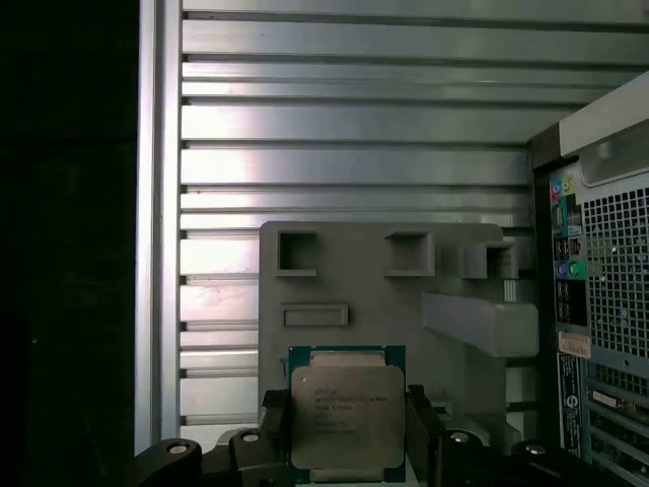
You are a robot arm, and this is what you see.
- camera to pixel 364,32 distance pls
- 37.3 centimeters.
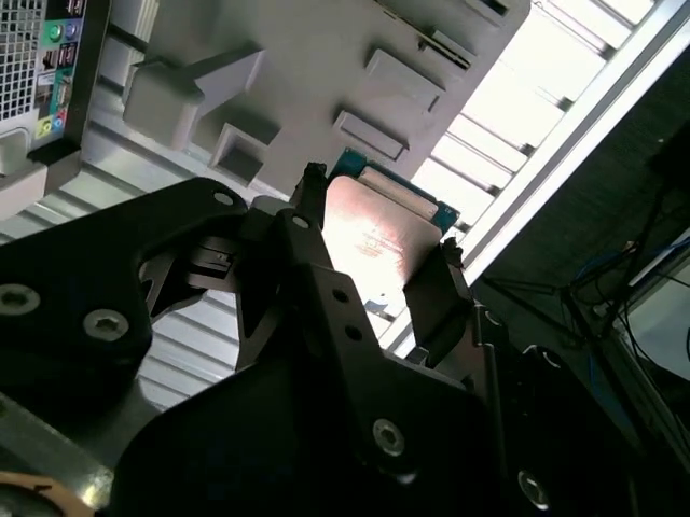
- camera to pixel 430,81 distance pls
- 29.5 centimeters.
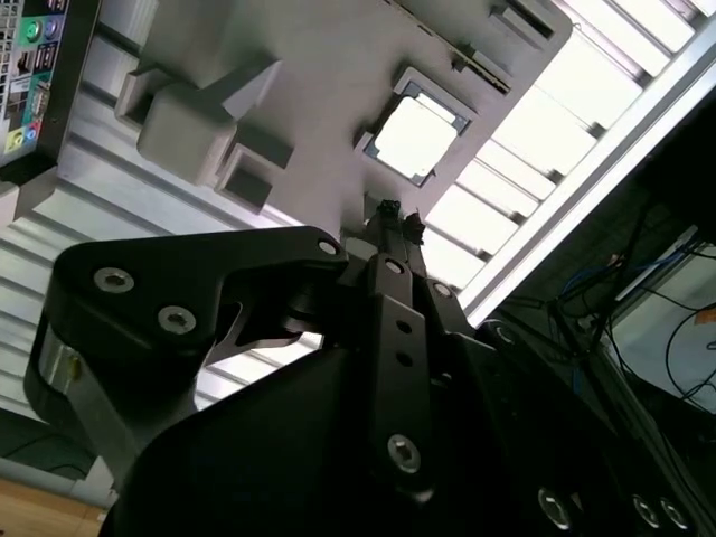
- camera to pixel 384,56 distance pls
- 27.6 centimeters.
